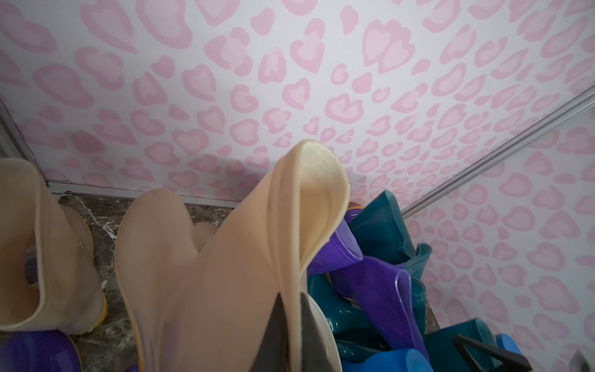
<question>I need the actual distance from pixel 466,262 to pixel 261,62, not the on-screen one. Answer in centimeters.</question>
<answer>91.4 centimeters</answer>
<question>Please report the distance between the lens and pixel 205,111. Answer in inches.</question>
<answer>16.3 inches</answer>
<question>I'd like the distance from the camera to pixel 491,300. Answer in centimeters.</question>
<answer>68.1 centimeters</answer>
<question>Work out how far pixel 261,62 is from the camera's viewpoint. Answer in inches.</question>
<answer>14.3 inches</answer>
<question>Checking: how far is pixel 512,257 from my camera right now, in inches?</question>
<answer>25.4 inches</answer>
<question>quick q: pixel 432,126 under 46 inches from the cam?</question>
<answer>yes</answer>
